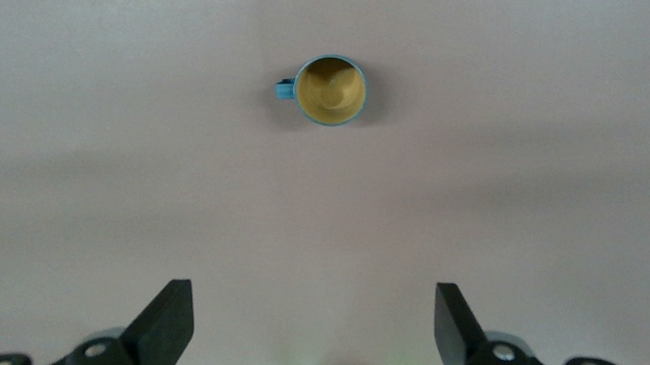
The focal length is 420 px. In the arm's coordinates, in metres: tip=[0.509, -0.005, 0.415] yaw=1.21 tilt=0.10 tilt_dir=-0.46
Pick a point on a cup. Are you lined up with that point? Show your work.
Cup: at (326, 89)
Where the gripper would land: (336, 120)
Gap right in the picture ≈ -0.013 m
Gap up in the picture ≈ 0.043 m
Picture right, in the arm's axes = (cos(yaw), sin(yaw)) = (cos(1.21), sin(1.21)) = (0.353, 0.936)
Picture up, in the arm's axes = (-sin(yaw), cos(yaw)) = (-0.936, 0.353)
Move = gap right · picture right + gap up · picture up = -0.013 · (0.353, 0.936) + 0.043 · (-0.936, 0.353) = (-0.045, 0.003) m
Target = tip + move = (0.509, -0.005) + (-0.045, 0.003) = (0.464, -0.002) m
Length of the move = √((-0.045)² + 0.003²) = 0.045 m
Lined up (within 0.02 m)? 0.045 ≥ 0.02, so no
